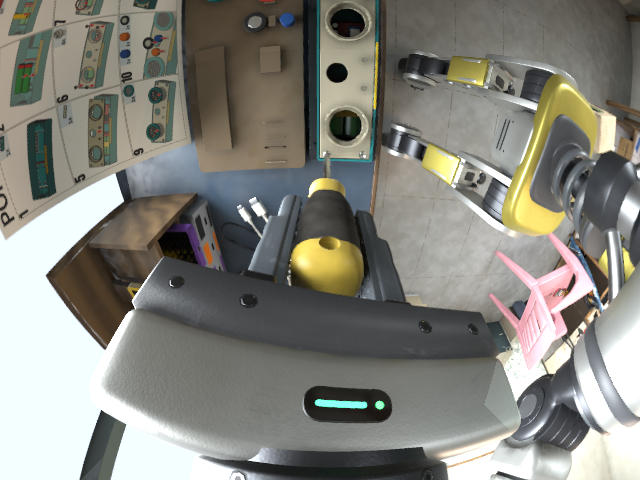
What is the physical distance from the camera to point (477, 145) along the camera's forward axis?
1.070m

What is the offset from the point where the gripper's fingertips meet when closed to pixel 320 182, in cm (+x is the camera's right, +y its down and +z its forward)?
(-0.4, -2.5, 1.2)

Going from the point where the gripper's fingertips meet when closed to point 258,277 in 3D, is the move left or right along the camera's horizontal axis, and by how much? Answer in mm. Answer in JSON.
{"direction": "left", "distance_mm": 24}

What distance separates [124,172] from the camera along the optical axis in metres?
0.336

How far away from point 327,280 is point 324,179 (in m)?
0.094

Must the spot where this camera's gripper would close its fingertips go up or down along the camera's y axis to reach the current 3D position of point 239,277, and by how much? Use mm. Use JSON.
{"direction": "down", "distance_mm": 25}

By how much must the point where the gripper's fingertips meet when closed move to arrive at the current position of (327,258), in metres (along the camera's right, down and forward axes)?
(-0.001, 0.022, -0.059)

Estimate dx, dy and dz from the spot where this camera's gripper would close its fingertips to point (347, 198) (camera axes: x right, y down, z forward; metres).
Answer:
(0.038, -0.049, 0.214)

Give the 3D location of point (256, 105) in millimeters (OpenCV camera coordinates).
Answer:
(-85, -180, 283)

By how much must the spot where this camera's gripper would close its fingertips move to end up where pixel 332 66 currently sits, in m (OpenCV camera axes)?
(0.012, -0.200, 0.096)

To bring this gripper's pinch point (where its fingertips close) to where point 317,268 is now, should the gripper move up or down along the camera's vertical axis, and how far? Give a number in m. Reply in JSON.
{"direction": "down", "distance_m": 0.026}

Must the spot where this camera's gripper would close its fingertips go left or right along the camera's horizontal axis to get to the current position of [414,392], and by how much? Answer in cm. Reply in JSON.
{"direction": "right", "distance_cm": 1.8}

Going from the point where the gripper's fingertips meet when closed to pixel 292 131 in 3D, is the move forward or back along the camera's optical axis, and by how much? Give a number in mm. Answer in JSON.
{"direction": "forward", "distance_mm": 153}

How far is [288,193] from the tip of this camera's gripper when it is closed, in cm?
22.5

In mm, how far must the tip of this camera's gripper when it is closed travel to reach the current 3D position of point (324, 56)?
190

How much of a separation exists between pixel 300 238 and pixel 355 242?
24 millimetres

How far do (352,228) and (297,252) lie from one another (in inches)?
1.22

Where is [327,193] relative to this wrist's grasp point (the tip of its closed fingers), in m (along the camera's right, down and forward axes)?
(0.001, -0.013, -0.007)

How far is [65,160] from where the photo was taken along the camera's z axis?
0.512 feet

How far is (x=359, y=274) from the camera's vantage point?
0.097 metres
